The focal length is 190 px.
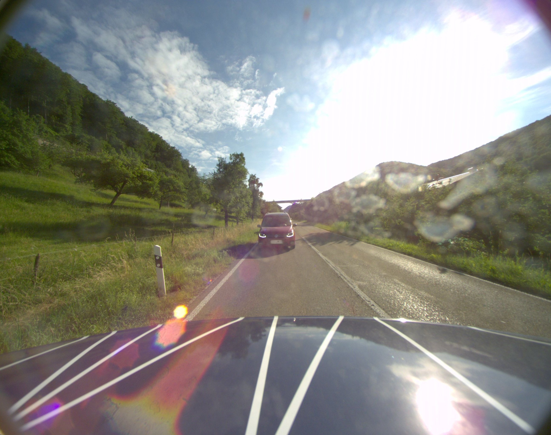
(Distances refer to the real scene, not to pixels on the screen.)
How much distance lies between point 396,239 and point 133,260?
24.1m

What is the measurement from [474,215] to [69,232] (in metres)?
21.8

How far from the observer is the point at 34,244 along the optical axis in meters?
9.38

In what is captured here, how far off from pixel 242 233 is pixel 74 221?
12110 millimetres

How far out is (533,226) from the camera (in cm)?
768

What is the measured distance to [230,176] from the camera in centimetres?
2038

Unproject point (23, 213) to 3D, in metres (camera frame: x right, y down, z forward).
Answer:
(-16.62, -0.43, 12.72)

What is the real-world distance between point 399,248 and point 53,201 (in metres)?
25.7

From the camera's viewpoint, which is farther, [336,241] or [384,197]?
[384,197]

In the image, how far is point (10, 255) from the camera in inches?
299

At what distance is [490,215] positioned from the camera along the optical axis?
8.01 metres

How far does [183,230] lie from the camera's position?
18170 mm

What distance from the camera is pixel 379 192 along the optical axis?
19.0 metres

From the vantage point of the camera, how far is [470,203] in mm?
8983

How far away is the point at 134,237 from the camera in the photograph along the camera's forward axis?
44.3 ft

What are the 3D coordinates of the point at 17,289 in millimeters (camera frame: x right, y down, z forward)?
(-5682, 1537, 4237)

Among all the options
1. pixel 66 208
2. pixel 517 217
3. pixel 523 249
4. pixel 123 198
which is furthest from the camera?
pixel 123 198

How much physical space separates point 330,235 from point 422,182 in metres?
22.7

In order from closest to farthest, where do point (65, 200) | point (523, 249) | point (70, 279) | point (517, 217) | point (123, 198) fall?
point (70, 279)
point (517, 217)
point (523, 249)
point (65, 200)
point (123, 198)

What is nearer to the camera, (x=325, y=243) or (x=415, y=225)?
(x=325, y=243)

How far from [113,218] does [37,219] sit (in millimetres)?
4037

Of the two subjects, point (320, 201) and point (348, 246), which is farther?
point (320, 201)

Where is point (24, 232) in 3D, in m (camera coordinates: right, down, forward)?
(-13.19, 0.68, 10.14)
